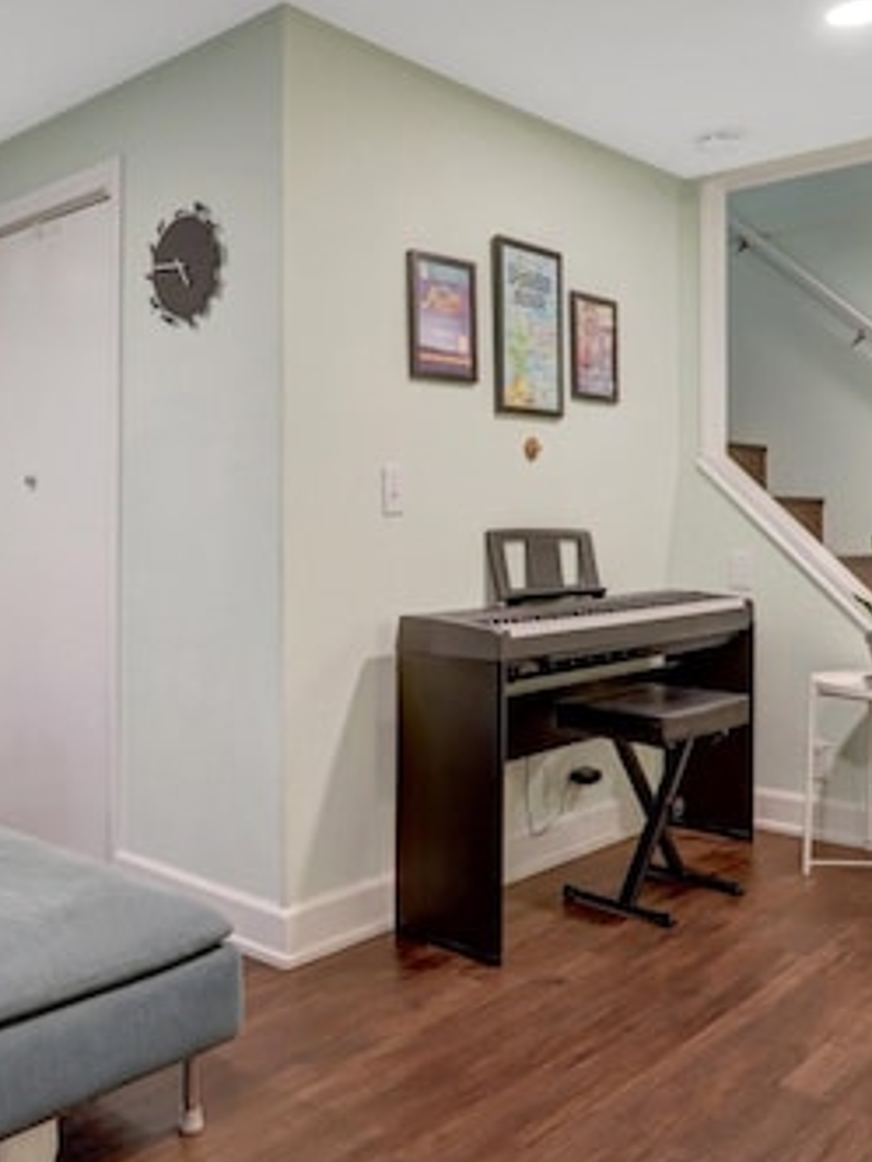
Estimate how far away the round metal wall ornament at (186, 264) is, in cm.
309.0
